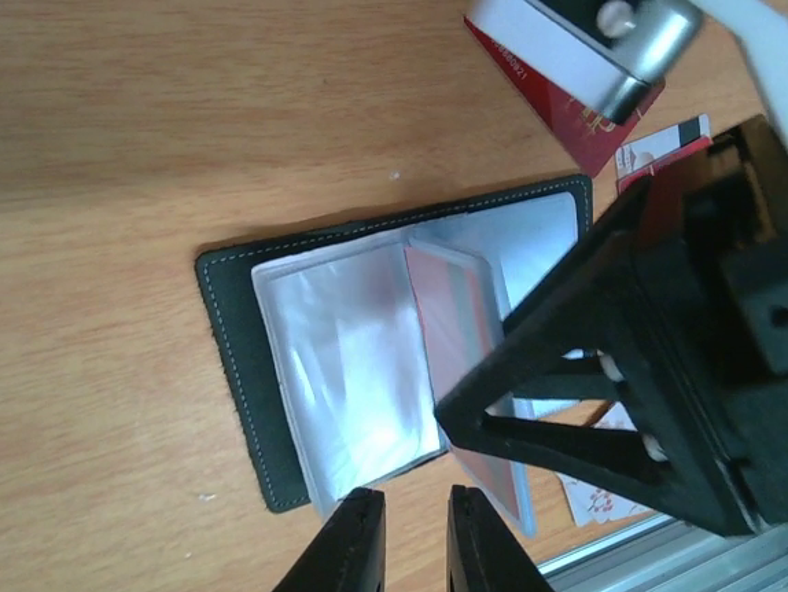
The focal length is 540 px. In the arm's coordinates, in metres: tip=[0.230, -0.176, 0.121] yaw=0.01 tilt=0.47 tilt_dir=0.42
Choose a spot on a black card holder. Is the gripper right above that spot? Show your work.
Black card holder: at (223, 268)
Spot straight below the gripper: (294, 350)
Gap right in the picture ≈ -0.020 m
Gap up in the picture ≈ 0.029 m
Picture right, in the arm's axes = (cos(yaw), sin(yaw)) = (cos(0.01), sin(0.01)) = (1.000, 0.010)
Picture up, in the arm's axes = (-sin(yaw), cos(yaw)) = (-0.010, 1.000)
Move = gap right * picture right + gap up * picture up = -0.020 * (1.000, 0.010) + 0.029 * (-0.010, 1.000) = (-0.020, 0.029) m
Goal = tip + move = (0.230, -0.176) + (-0.020, 0.029) = (0.210, -0.147) m
Distance to move = sqrt((-0.020)^2 + 0.029^2) = 0.035 m
Lined up (within 0.02 m)? 0.035 >= 0.02, so no
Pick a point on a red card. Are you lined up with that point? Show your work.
Red card: at (586, 133)
Spot straight below the gripper: (294, 350)
Gap right in the picture ≈ 0.125 m
Gap up in the picture ≈ 0.076 m
Picture right, in the arm's axes = (cos(yaw), sin(yaw)) = (cos(0.01), sin(0.01)) = (1.000, 0.010)
Picture up, in the arm's axes = (-sin(yaw), cos(yaw)) = (-0.010, 1.000)
Move = gap right * picture right + gap up * picture up = 0.125 * (1.000, 0.010) + 0.076 * (-0.010, 1.000) = (0.124, 0.077) m
Goal = tip + move = (0.230, -0.176) + (0.124, 0.077) = (0.354, -0.099) m
Distance to move = sqrt(0.124^2 + 0.077^2) = 0.146 m
Lined up (within 0.02 m)? 0.146 >= 0.02, so no
